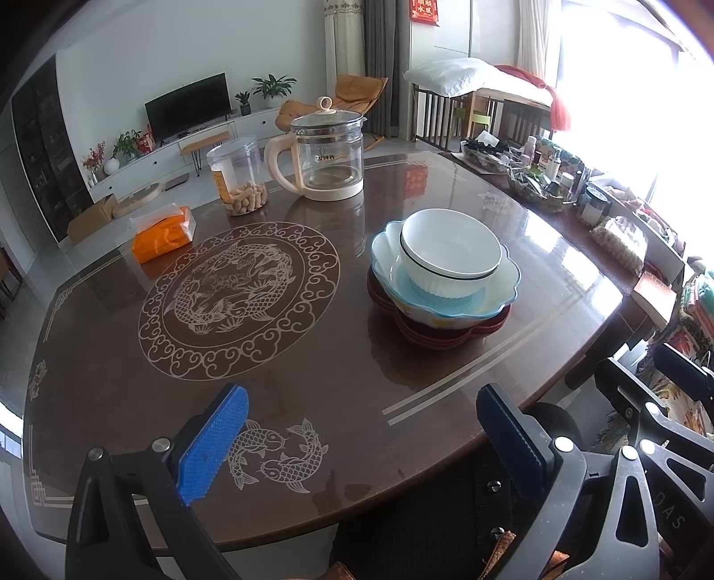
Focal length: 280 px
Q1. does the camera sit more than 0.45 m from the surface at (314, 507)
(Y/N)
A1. N

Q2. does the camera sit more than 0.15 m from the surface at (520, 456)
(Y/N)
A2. N

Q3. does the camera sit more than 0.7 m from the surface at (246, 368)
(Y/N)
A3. N

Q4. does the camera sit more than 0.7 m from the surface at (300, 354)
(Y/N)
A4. N

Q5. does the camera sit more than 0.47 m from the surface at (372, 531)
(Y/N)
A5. N

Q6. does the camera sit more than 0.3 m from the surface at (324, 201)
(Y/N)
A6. Y

